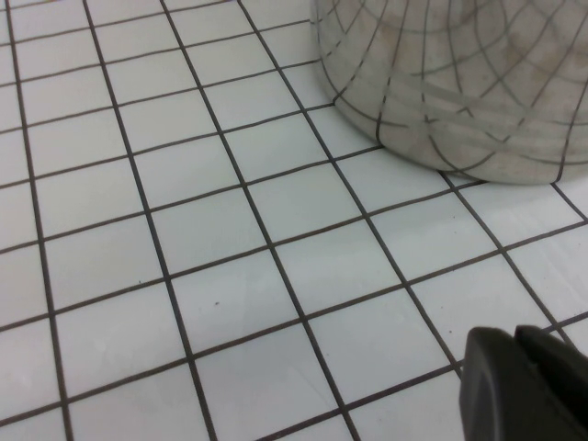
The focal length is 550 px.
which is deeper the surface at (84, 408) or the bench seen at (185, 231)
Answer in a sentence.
Seen from the camera, of the surface at (84, 408) and the bench seen at (185, 231) the further one is the bench seen at (185, 231).
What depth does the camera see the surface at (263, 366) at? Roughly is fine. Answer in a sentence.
From the viewpoint of this photo, the surface at (263, 366) is 23 cm away.
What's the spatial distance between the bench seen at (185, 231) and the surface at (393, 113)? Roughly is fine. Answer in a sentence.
Measured in 3D, the distance from the bench seen at (185, 231) to the surface at (393, 113) is 12 cm.
